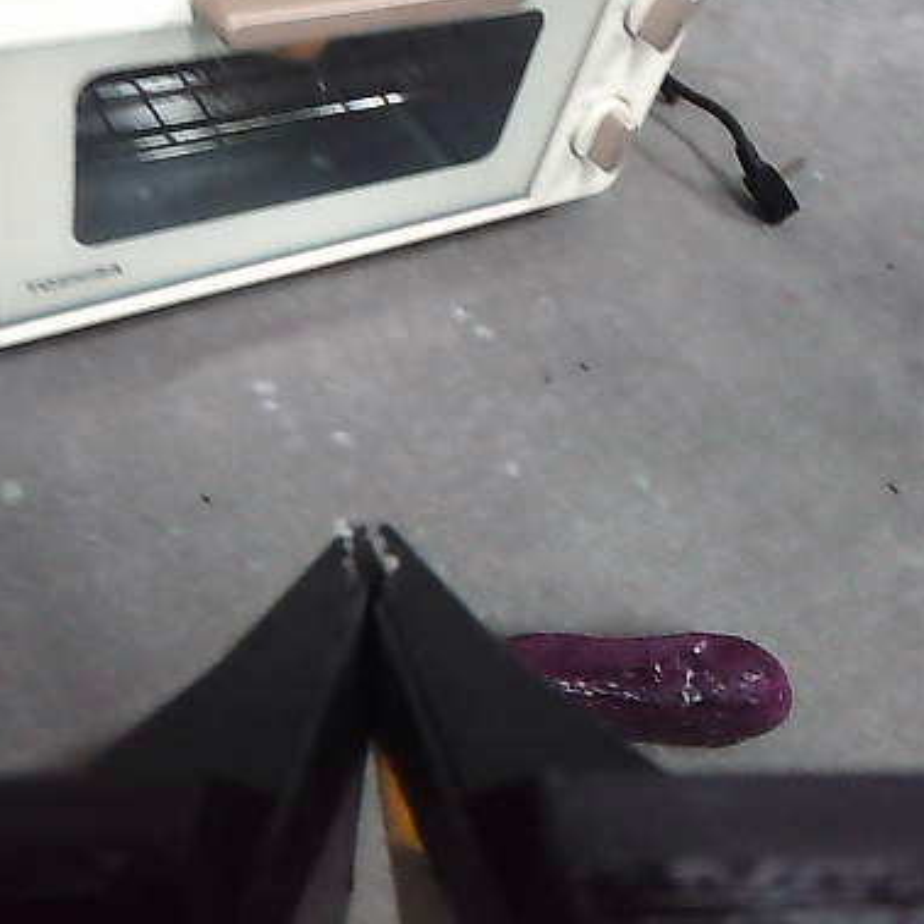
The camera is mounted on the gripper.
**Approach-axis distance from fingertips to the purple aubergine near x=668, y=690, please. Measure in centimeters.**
24.3 centimeters

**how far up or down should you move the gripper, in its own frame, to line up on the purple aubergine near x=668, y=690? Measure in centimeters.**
20.1 centimeters down

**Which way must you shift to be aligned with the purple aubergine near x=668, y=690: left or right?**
right

